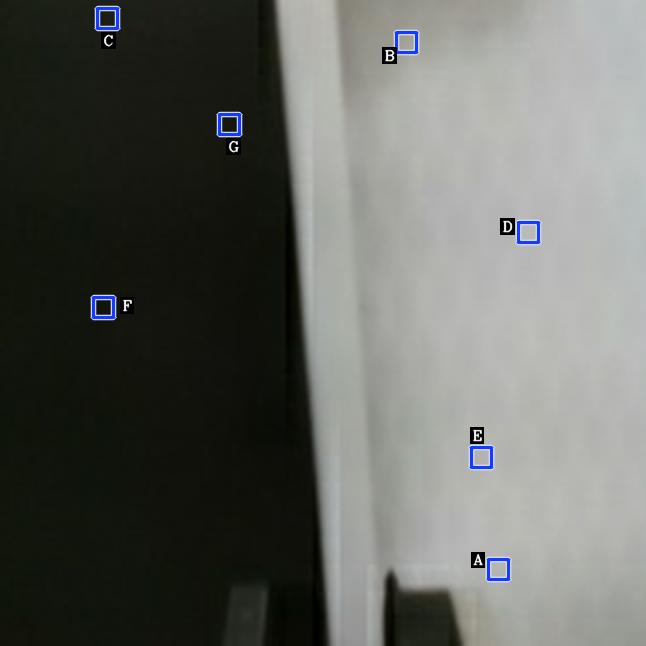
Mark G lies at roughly 3.6 inches from the camera.
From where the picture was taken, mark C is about 3.5 inches away.
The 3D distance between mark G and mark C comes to 0.9 inches.
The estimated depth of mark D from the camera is 3.6 inches.
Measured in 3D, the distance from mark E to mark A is 0.5 inches.
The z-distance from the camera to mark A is 3.8 inches.
